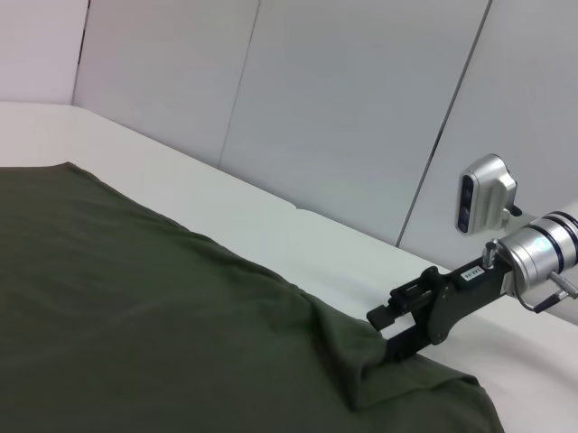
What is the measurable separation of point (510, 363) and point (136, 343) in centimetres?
40.3

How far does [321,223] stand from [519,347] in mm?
354

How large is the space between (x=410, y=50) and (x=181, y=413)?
0.654 metres

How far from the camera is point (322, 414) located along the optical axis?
0.421 metres

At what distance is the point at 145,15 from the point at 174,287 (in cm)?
68.5

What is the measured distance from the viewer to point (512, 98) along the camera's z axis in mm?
783

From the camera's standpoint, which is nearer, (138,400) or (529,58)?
(138,400)

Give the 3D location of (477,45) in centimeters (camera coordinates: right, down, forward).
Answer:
(27.7, -24.9, 79.2)

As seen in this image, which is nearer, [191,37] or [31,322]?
[31,322]

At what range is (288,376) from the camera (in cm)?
45.4

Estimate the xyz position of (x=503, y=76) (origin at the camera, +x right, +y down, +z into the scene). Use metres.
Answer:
(0.311, -0.203, 0.784)

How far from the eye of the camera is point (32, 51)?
3.344 ft

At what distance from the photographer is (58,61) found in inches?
42.26

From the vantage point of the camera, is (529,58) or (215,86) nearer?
(529,58)

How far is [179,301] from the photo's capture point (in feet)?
1.704

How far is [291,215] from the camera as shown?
0.885 m

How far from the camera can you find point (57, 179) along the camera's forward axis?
72.9 cm

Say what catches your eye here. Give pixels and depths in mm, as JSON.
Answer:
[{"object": "shirt", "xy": [136, 299], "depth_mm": 503}]
